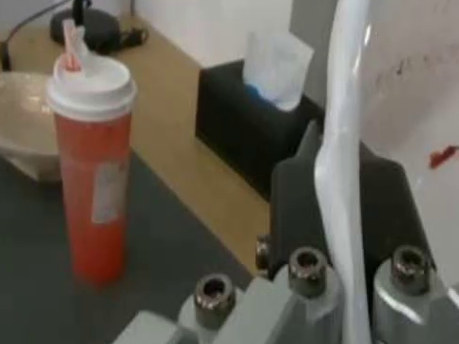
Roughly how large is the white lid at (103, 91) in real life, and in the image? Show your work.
True size ≈ 8.2 cm
Edges: (50, 78), (133, 99)
Size in pixels = √((133 − 50)² + (99 − 78)²) = 86 px
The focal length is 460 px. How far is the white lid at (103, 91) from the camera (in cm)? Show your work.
Depth = focal length × true size ÷ size in pixels = 460 × 8.2 ÷ 86 = 43.9 cm
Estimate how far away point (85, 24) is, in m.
1.014
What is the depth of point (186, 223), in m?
0.651
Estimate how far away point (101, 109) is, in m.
0.454
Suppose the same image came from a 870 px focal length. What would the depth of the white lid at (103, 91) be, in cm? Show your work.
Depth = focal length × true size ÷ size in pixels = 870 × 8.2 ÷ 86 = 83.0 cm
